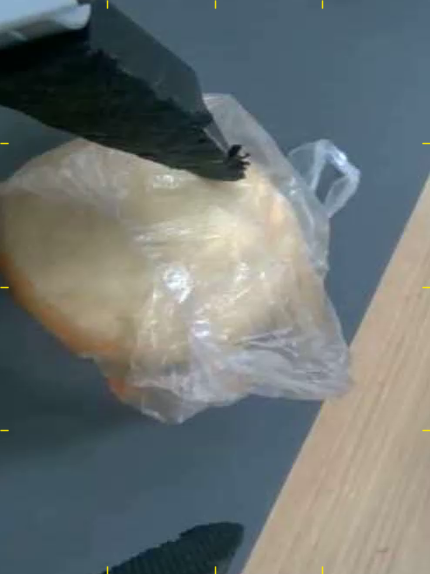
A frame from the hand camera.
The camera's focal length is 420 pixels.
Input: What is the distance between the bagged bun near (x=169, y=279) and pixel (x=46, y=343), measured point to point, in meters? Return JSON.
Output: {"value_m": 0.052}
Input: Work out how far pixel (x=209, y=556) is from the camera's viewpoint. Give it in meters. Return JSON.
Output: {"value_m": 0.104}
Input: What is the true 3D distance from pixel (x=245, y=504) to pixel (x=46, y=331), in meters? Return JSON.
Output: {"value_m": 0.118}
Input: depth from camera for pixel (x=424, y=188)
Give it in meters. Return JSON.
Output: {"value_m": 0.274}
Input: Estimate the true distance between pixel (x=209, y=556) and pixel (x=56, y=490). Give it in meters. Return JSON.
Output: {"value_m": 0.061}
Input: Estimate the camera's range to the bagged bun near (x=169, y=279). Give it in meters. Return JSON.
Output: {"value_m": 0.111}
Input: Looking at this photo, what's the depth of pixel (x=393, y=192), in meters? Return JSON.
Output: {"value_m": 0.256}
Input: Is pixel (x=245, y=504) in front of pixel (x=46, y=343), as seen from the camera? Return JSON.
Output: {"value": false}
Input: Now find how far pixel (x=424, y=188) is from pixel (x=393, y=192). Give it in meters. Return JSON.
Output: {"value_m": 0.029}
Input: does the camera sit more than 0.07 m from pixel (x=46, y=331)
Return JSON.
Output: {"value": true}
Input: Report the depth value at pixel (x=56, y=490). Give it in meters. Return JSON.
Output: {"value_m": 0.147}
